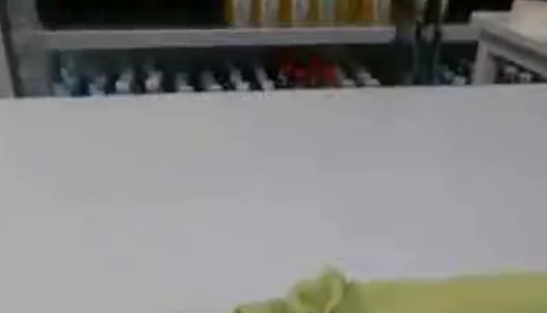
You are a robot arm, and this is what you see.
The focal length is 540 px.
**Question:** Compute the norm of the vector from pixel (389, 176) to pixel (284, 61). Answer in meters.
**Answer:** Roughly 1.101 m.

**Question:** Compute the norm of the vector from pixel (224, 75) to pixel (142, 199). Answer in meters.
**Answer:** Roughly 1.111 m.

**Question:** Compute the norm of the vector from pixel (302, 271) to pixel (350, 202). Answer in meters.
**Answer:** Roughly 0.103 m.

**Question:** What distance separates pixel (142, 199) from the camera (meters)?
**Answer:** Roughly 0.425 m.

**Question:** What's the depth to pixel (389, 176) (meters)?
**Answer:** Roughly 0.469 m.

